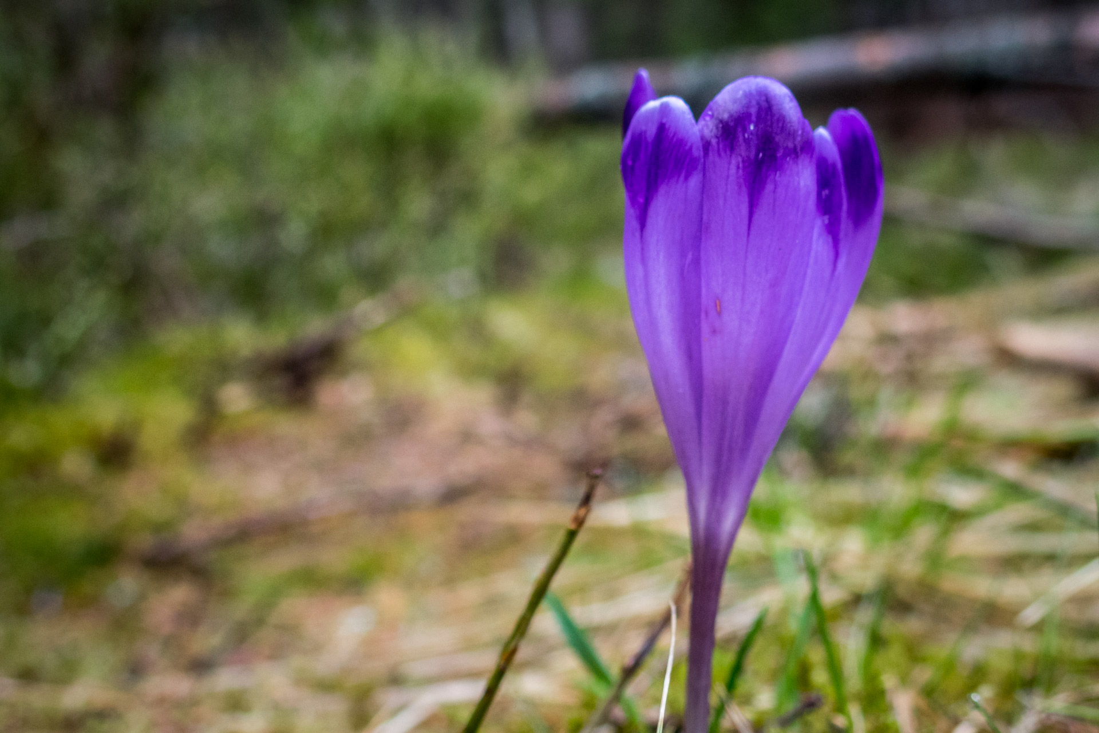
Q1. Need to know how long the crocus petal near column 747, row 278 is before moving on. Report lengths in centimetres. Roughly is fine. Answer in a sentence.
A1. The estimate for the length of the crocus petal near column 747, row 278 is 4 cm.

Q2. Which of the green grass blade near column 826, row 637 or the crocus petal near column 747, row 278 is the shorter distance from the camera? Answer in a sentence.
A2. Of the green grass blade near column 826, row 637 and the crocus petal near column 747, row 278, the shallower in depth is the crocus petal.

